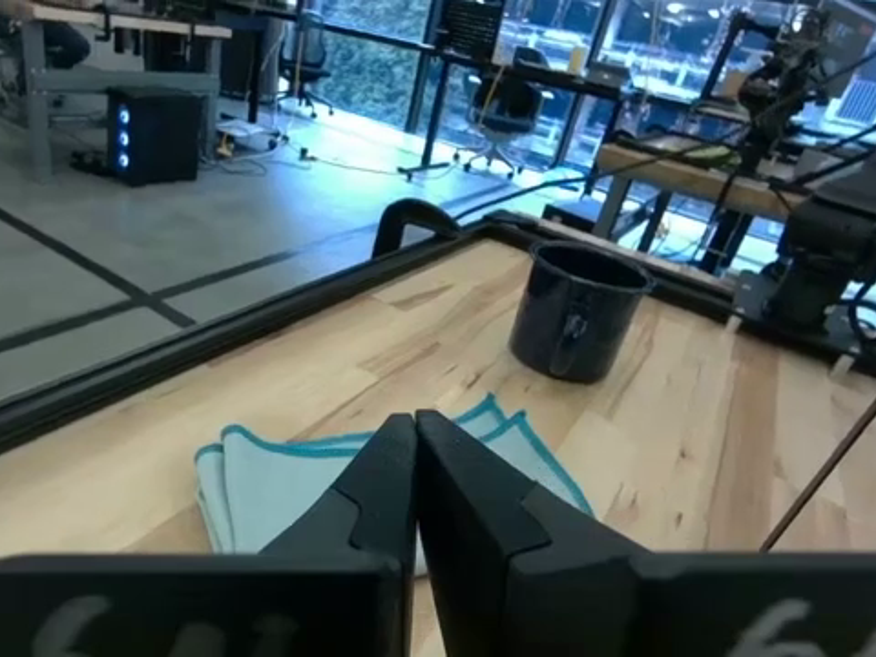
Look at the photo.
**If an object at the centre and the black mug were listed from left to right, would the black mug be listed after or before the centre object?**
After

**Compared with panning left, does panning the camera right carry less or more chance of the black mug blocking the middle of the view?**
More

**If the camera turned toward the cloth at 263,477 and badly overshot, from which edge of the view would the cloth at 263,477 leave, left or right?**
Right

